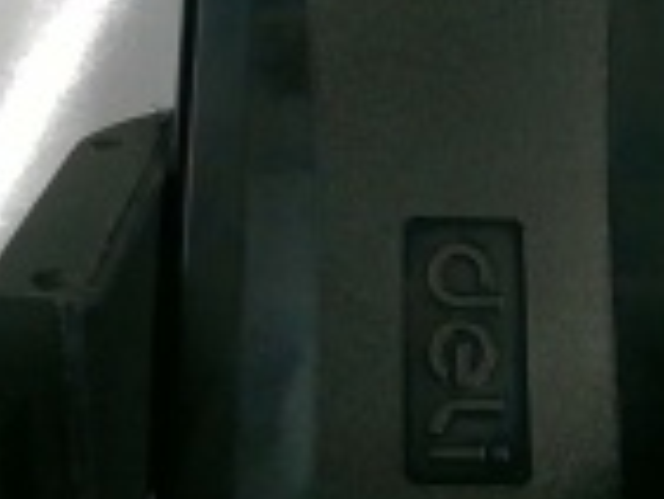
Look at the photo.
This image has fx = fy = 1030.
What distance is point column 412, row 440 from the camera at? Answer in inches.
Roughly 3.0 inches
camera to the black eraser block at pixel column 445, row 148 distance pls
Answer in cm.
Roughly 7.9 centimeters
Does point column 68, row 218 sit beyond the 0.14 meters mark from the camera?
Nope
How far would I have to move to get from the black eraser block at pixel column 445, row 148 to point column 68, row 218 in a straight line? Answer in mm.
Roughly 29 millimeters
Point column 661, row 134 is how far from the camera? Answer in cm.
Roughly 8.0 centimeters
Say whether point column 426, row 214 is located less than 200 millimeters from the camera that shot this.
Yep
